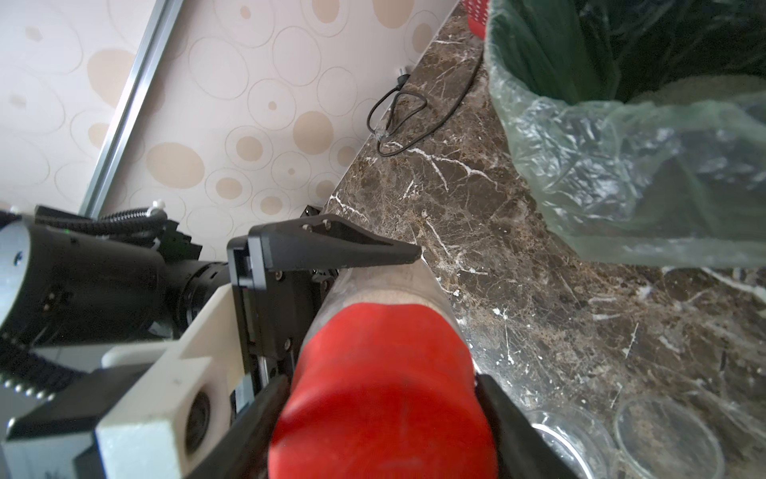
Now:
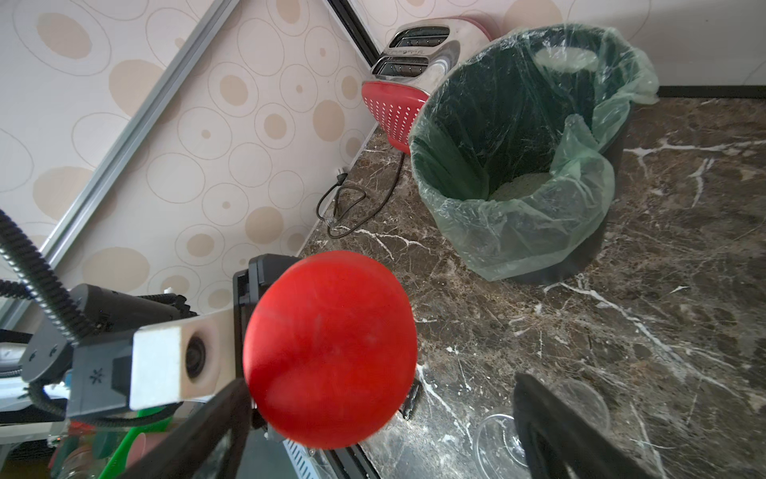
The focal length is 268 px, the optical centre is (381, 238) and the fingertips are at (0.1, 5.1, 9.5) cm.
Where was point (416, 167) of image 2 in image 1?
[492, 41]
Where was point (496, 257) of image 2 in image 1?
[616, 223]
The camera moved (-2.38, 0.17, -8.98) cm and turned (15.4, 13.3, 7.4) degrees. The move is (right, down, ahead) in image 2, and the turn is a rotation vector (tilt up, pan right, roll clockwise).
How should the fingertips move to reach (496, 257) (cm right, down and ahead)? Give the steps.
Match in image 1: (616, 223)
Lens distortion: small
Corrected for the turn = (616, 223) rotated by (-15.4, -13.3, -7.4) degrees = (525, 270)
Shift in x = 525 − 496 = 29 px
Pixels from centre = 525 − 381 = 144 px
Depth = (focal length × move right − pixels from centre × move ahead) ÷ shift = (268 × (-2.38) − 144 × (-8.98)) ÷ 29 = (-637.84 − (-1293.12)) ÷ 29 = 655.28 ÷ 29 = 22.6 cm
Right of the camera = (x − centre x) × depth ÷ focal length = (496 − 381) × 22.6 ÷ 268 = 9.7 cm
Down from the camera = (y − centre y) × depth ÷ focal length = (257 − 238) × 22.6 ÷ 268 = 1.6 cm
From the fingertips = (right, down, depth) − fingertips = (9.7, 1.6, 22.6) − (0.1, 5.1, 9.5) = (9.6, -3.5, 13.1) cm
Between the fingers? no
